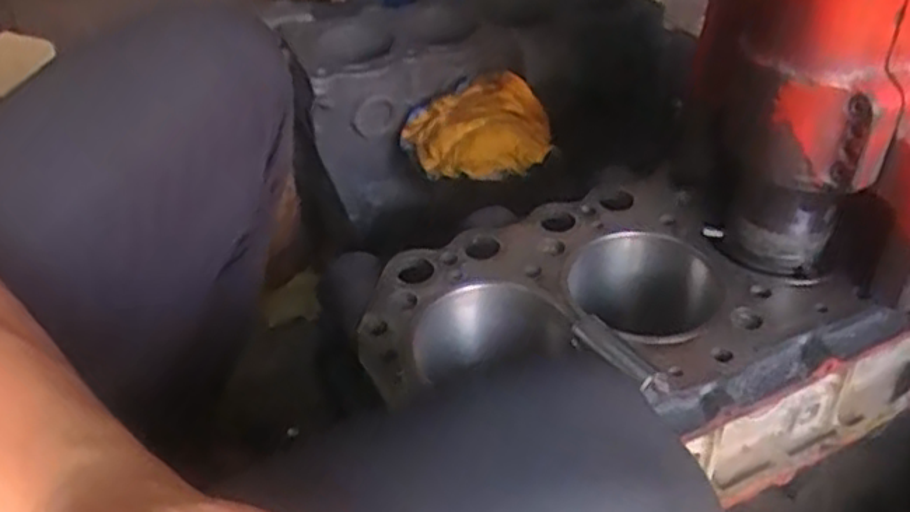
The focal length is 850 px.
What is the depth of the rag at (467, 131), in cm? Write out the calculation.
Edge pixels: (399, 133), (551, 133)
Physical size ~ 15.2 cm
Apparent size = 551 - 399 = 152 px
Distance = focal length * physical size / apparent size = 850 * 15.2 / 152 = 85.0 cm
